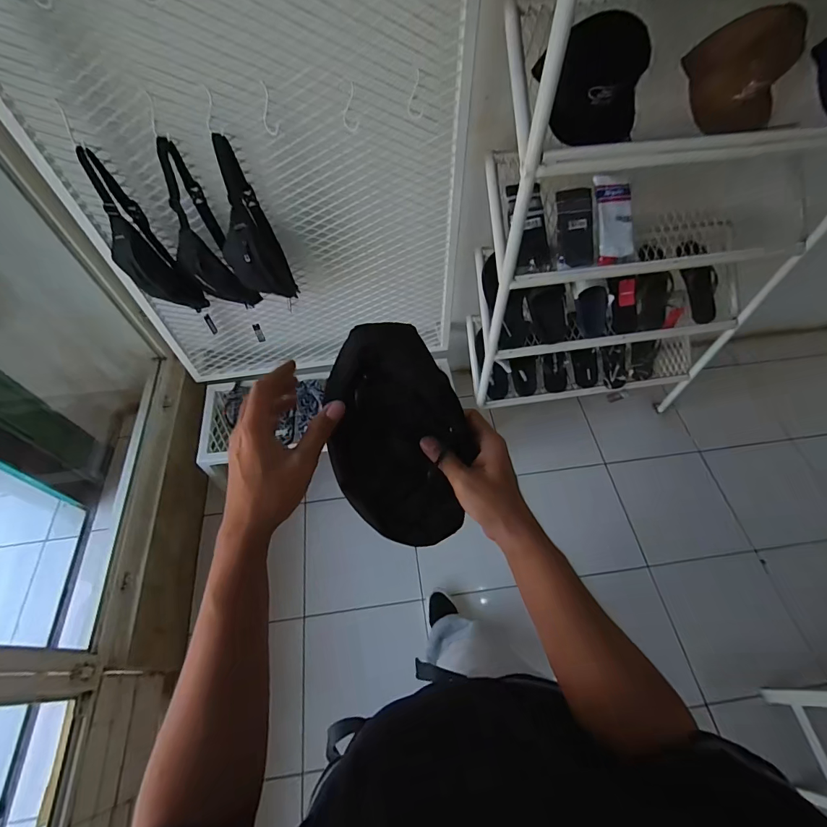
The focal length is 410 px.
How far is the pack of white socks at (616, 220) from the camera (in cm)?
102.4
